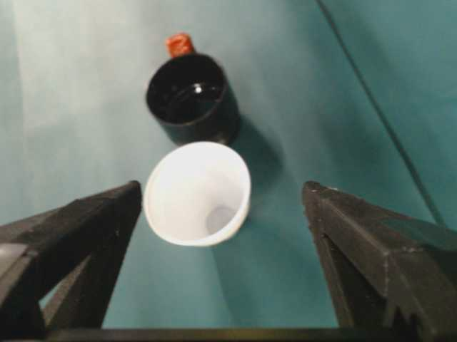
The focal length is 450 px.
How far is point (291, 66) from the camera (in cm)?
43.0
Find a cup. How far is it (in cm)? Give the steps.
Location: (191, 100)
Edges: (165, 63), (227, 143)
Size in pixels = sqrt((227 - 165)^2 + (143 - 63)^2) = 101 px
Actual size ≈ 8.9 cm
Depth = focal length * actual size / size in pixels = 450 * 8.9 / 101 = 39.7 cm
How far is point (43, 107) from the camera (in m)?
0.485
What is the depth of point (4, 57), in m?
0.532
